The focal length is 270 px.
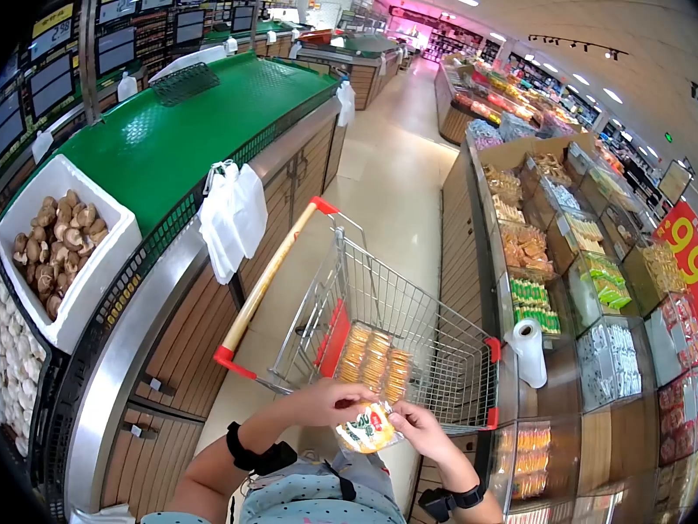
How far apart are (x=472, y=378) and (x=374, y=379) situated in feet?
1.339

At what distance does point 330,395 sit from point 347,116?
1.908 metres

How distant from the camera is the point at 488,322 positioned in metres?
0.980

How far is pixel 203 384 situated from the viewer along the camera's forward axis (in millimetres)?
917

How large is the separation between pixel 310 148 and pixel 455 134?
10.238 ft

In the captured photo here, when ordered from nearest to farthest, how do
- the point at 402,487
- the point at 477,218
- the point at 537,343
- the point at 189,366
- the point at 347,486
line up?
the point at 347,486, the point at 537,343, the point at 189,366, the point at 402,487, the point at 477,218

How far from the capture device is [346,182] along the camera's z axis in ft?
7.906

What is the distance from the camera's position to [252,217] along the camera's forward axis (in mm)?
897

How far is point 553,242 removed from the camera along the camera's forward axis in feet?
3.529

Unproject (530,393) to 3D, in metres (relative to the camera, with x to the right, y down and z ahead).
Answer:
(0.711, 0.538, 0.797)

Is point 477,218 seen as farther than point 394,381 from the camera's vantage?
Yes

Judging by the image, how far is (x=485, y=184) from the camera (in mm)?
1400

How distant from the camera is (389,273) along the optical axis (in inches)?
33.44

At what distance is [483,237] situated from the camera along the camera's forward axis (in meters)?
1.321

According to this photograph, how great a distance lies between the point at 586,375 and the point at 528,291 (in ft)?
1.447

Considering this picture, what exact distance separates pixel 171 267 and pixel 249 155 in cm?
50.0

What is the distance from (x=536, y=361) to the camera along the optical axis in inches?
27.01

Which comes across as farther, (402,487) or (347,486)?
(402,487)

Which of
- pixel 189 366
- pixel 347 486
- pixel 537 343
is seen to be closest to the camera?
pixel 347 486

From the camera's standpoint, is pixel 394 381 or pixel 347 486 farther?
pixel 394 381

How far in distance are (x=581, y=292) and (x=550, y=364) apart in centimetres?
45.6

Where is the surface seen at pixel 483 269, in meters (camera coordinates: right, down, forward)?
(0.649, 0.038, 1.187)

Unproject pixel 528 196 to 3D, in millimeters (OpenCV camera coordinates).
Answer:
(1100, -401, 1348)
